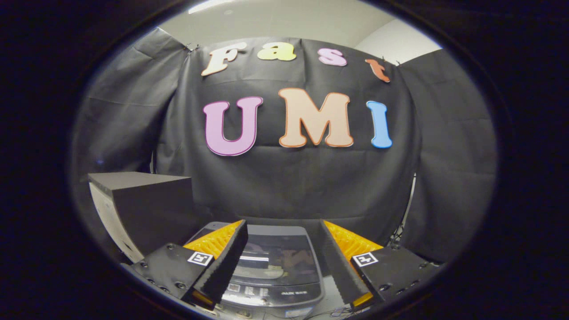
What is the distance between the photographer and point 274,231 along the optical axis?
17.83 inches

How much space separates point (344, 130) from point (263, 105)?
38.3 centimetres

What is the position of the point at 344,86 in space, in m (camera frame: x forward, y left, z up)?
(0.610, -0.295, 0.477)

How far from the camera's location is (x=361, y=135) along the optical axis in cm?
62.1

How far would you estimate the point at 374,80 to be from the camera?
2.060ft

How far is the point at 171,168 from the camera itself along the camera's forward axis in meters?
0.590

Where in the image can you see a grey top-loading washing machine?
(276, 267)

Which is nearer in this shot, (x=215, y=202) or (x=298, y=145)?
(x=298, y=145)

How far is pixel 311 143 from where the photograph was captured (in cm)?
60.2

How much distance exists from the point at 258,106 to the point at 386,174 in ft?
2.413

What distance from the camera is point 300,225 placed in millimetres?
623

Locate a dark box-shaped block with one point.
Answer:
[142, 204]

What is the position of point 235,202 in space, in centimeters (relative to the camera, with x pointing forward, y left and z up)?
(63.1, 24.6, -19.4)

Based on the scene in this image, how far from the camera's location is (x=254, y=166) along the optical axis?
618 millimetres

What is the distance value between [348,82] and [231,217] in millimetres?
1003

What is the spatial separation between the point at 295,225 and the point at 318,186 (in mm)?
232

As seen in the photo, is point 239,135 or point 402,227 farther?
point 402,227

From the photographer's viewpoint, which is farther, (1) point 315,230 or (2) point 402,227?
(2) point 402,227

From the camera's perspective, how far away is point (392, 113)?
0.639 meters
